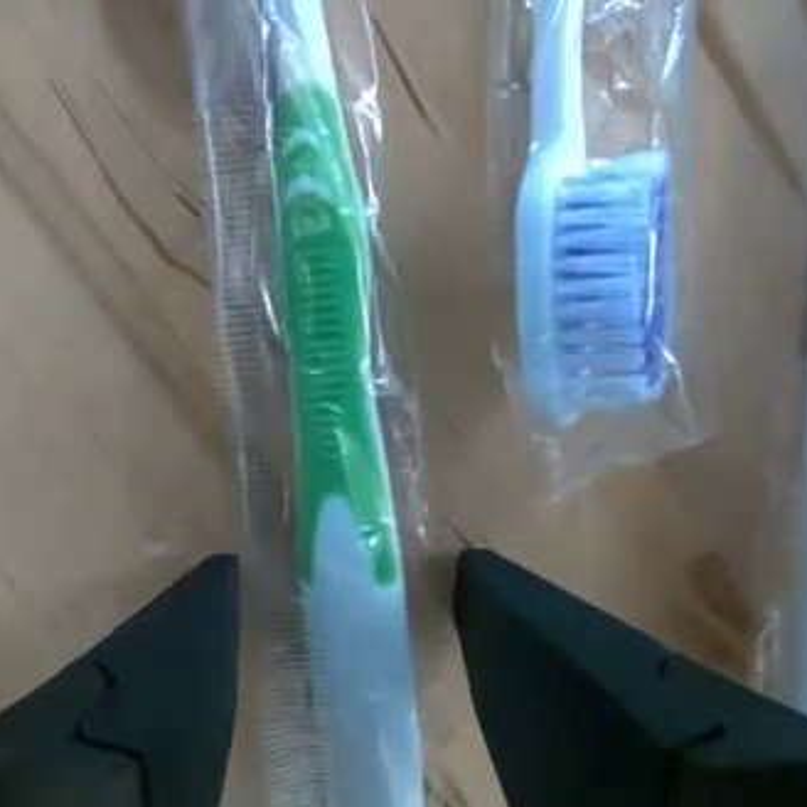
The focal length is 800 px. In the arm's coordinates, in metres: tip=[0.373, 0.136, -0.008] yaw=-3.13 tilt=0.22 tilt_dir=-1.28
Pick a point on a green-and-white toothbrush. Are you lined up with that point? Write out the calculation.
Green-and-white toothbrush: at (325, 495)
Going straight down, the gripper lands at: (362, 578)
Gap right in the picture ≈ -0.005 m
Gap up in the picture ≈ 0.015 m
Picture right, in the arm's axes = (cos(yaw), sin(yaw)) = (cos(-3.13), sin(-3.13)) = (-1.000, -0.012)
Picture up, in the arm's axes = (-sin(yaw), cos(yaw)) = (0.012, -1.000)
Move = gap right × picture right + gap up × picture up = -0.005 × (-1.000, -0.012) + 0.015 × (0.012, -1.000) = (0.005, -0.015) m
Target = tip + move = (0.373, 0.136) + (0.005, -0.015) = (0.378, 0.121) m
Length of the move = √(0.005² + (-0.015)²) = 0.016 m
Lined up (within 0.02 m)? 0.016 < 0.02, so yes
